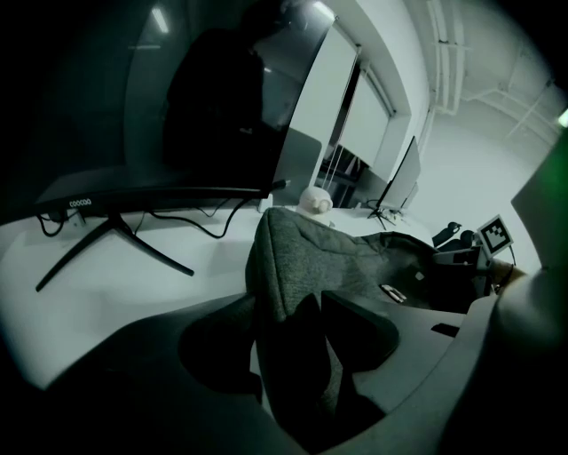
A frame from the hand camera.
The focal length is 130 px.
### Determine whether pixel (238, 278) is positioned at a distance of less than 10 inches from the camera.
yes

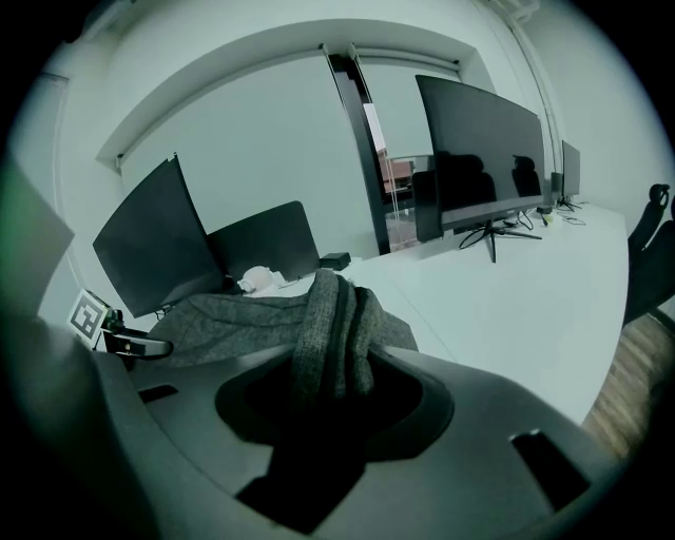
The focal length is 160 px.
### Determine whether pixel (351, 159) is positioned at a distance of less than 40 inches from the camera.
yes

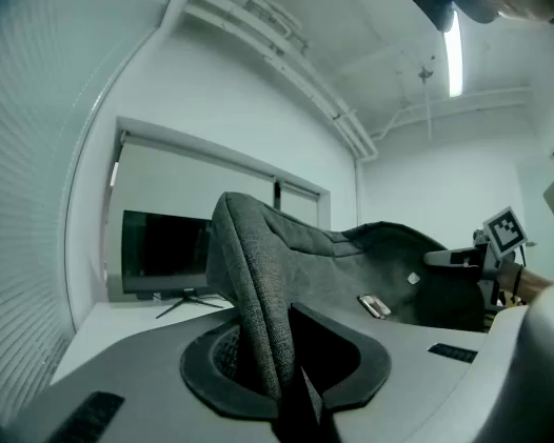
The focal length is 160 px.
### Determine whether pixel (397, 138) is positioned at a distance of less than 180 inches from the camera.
yes

